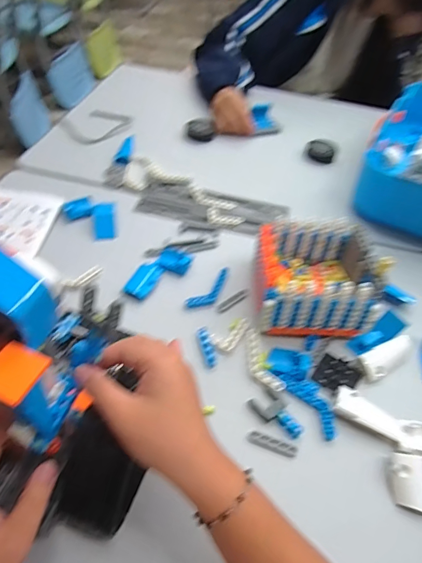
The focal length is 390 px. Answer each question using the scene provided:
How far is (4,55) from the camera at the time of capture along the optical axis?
137.6 cm

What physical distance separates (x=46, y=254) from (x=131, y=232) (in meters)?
0.119

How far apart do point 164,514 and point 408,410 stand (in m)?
0.275

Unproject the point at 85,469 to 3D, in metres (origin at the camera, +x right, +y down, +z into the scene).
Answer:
(-0.115, 0.173, 0.361)

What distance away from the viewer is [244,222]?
1.964 ft

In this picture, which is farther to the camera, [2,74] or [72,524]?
[2,74]

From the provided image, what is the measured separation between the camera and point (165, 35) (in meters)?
2.482

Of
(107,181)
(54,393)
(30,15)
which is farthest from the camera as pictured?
(30,15)

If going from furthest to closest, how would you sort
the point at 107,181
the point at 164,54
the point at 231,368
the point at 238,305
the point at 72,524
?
the point at 164,54 → the point at 107,181 → the point at 238,305 → the point at 231,368 → the point at 72,524

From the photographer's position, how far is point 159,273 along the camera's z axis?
20.57 inches

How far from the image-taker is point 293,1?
0.834m

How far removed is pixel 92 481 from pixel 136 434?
14.4 cm

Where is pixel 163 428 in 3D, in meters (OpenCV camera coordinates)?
(-0.032, 0.097, 0.258)

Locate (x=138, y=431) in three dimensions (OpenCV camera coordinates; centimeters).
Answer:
(-4.7, 9.8, 25.6)

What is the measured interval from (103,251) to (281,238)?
242 mm

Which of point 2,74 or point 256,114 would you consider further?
point 2,74

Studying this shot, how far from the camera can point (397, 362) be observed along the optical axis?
45.8cm

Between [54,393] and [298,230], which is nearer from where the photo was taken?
[54,393]

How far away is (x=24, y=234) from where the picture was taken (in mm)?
536

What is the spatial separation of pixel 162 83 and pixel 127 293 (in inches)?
25.31

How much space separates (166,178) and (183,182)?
29 millimetres

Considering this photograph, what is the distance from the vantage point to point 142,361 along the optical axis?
0.284m

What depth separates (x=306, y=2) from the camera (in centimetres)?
84.1
